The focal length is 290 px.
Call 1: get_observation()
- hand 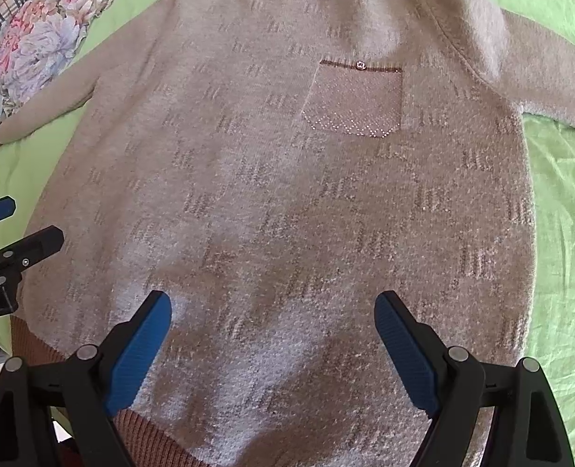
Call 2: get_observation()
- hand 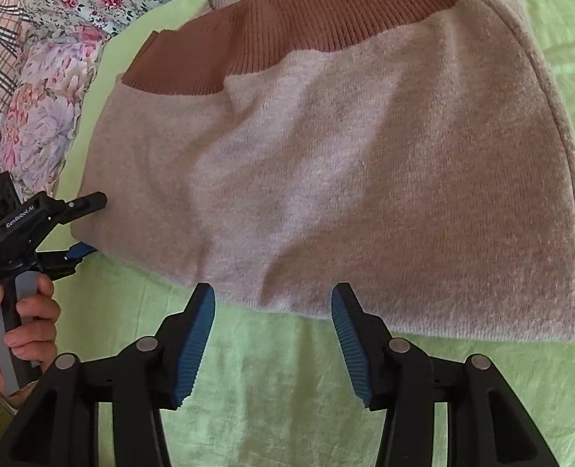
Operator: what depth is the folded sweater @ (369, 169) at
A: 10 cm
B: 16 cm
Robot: B
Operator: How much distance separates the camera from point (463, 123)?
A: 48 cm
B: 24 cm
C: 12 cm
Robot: C
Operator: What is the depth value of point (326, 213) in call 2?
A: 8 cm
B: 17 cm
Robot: B
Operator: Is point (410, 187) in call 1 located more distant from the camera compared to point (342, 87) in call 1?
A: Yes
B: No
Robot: B
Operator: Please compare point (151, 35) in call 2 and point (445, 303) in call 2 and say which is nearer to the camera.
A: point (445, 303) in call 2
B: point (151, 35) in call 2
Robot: A
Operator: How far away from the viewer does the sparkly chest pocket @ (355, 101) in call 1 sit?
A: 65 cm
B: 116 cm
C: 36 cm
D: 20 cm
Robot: D
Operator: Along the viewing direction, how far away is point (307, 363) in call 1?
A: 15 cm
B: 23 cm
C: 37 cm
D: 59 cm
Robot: A
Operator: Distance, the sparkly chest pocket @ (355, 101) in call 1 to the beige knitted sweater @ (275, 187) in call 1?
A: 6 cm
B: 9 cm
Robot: B
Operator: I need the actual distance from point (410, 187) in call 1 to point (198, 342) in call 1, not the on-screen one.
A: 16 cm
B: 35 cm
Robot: A
